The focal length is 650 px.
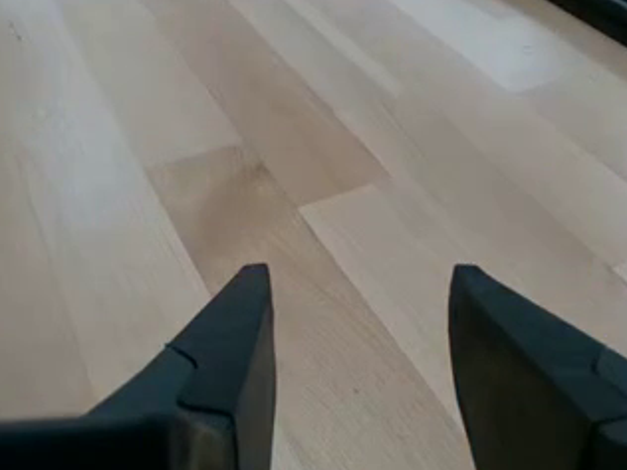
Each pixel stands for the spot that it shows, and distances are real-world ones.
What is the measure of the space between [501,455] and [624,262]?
0.668 feet

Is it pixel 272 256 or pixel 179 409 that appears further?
pixel 272 256

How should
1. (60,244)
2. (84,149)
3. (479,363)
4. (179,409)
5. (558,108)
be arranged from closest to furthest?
(179,409)
(479,363)
(60,244)
(84,149)
(558,108)

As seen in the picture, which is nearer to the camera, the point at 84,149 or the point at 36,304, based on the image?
the point at 36,304

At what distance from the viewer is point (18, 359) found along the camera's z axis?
7.95 inches

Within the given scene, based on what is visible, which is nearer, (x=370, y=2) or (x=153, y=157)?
(x=153, y=157)

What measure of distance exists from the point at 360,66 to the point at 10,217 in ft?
0.629

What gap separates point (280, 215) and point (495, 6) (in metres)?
0.242

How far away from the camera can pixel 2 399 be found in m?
0.193

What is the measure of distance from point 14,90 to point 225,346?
27.2 cm

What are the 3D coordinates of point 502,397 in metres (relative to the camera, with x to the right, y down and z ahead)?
(0.023, 0.020, 0.080)

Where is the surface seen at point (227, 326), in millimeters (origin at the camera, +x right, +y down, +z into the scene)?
(-11, 11, 82)

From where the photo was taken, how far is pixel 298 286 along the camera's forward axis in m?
0.234

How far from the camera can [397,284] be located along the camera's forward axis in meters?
0.239

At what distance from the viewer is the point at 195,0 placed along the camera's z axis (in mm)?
380

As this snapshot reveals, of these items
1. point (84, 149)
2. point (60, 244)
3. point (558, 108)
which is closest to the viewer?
point (60, 244)

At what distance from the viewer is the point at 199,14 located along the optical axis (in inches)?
14.51

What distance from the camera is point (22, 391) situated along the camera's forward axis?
0.639 ft

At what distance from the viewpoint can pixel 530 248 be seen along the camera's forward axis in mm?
259

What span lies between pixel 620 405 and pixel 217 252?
0.625 ft

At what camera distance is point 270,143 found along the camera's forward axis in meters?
0.291

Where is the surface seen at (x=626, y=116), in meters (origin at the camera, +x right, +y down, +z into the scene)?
(0.162, -0.062, 0.335)

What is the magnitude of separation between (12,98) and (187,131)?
86mm
